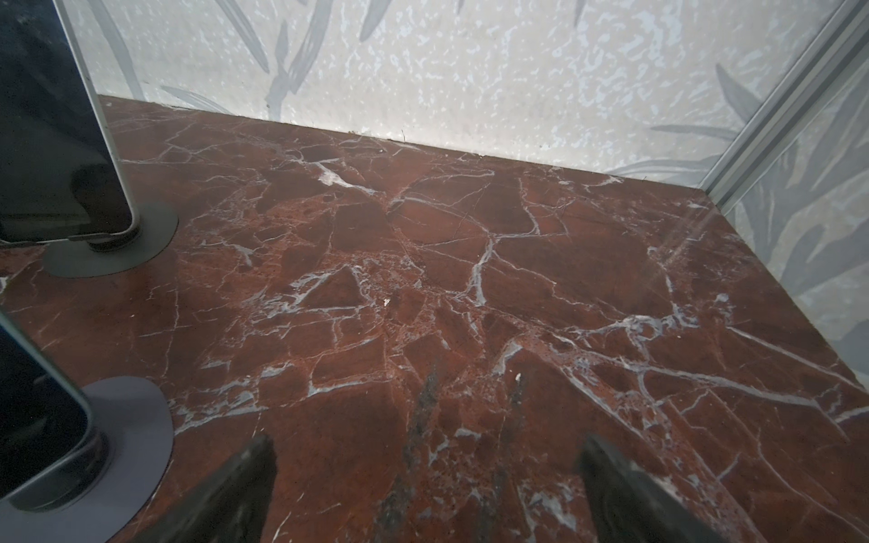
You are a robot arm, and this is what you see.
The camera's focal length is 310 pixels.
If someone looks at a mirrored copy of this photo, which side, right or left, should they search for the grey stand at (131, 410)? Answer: Right.
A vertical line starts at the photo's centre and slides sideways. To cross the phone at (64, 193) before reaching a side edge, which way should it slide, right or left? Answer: Left.
